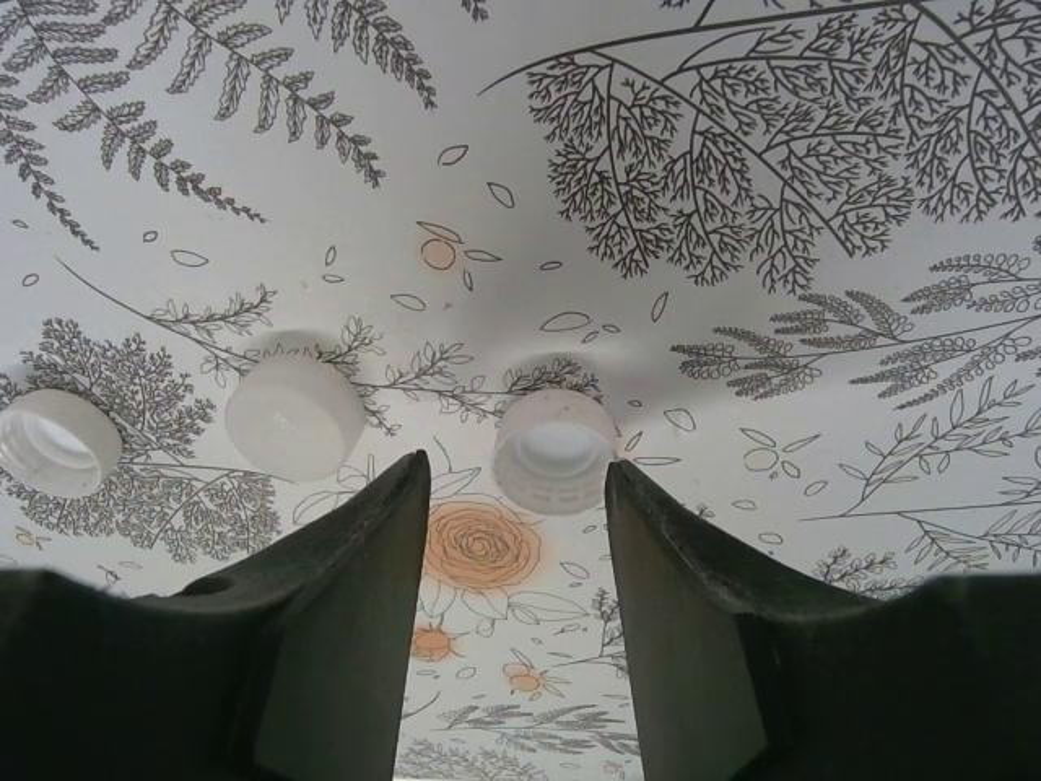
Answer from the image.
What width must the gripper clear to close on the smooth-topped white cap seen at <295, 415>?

~3.2cm

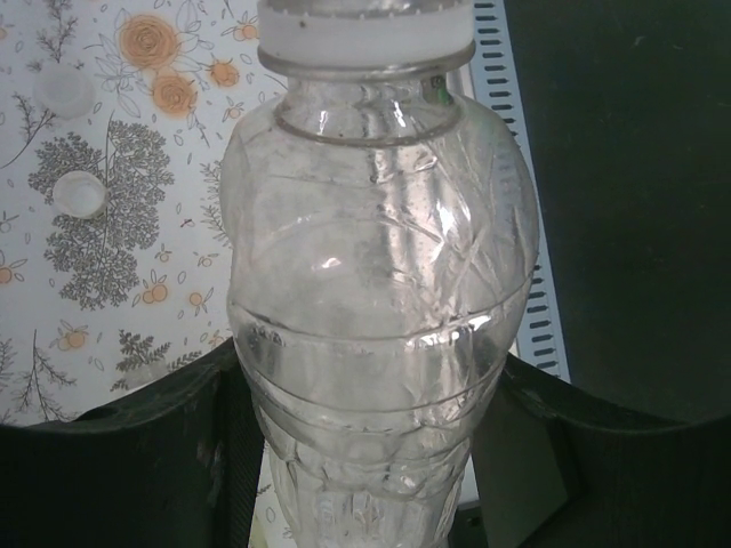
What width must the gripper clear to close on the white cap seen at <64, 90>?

~4.0cm

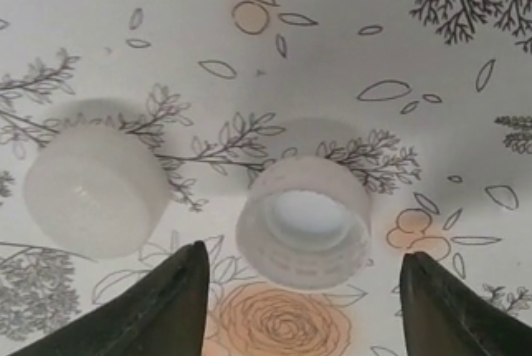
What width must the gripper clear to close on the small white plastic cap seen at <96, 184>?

~3.2cm

